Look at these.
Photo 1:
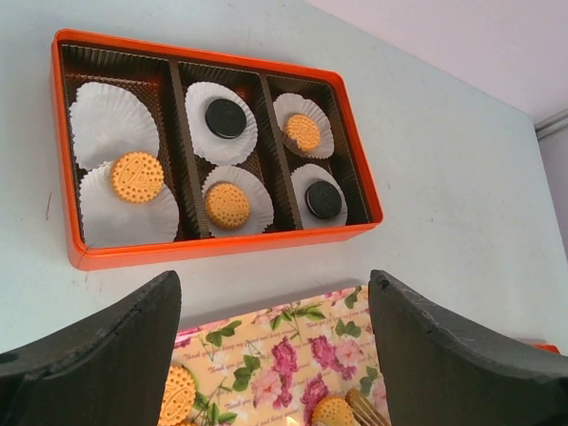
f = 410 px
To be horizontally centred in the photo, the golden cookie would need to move right.
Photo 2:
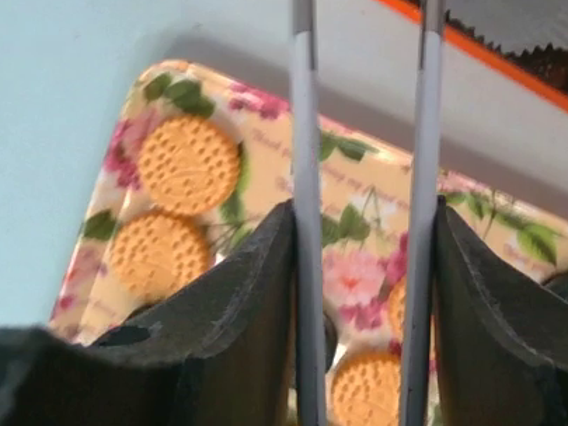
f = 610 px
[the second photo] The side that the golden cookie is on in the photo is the left.
